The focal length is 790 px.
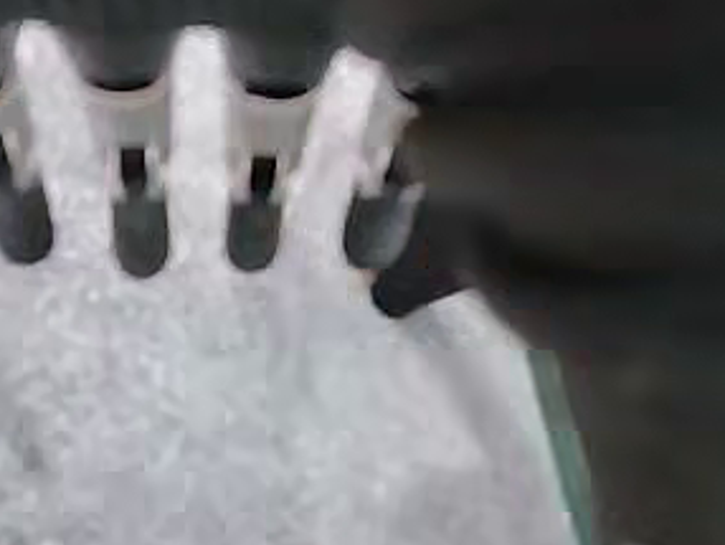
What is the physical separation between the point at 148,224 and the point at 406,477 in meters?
0.529

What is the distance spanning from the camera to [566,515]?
2.276ft

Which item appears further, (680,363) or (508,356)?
(508,356)

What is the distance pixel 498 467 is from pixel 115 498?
329 millimetres

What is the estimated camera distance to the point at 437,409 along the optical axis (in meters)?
0.705

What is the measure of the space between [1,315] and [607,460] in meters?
0.652

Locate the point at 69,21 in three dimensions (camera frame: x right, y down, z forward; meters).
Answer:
(-0.034, -0.029, 0.094)

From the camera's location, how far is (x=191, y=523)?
1.962 feet

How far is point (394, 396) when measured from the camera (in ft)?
2.294

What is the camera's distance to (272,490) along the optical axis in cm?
62.8

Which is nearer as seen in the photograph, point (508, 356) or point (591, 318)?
point (591, 318)

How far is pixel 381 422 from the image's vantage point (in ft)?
2.243

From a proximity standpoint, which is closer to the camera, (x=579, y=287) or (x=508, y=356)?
(x=579, y=287)

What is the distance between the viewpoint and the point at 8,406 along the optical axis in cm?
59.8

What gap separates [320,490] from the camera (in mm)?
640

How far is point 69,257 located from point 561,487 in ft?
1.545

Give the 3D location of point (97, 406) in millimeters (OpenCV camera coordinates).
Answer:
(-216, 107, 619)

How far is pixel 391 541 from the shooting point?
638 mm

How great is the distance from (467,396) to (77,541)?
361mm

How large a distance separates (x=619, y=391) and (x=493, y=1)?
2.6 centimetres

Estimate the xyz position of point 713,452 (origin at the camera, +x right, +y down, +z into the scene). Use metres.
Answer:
(0.022, 0.012, 0.056)
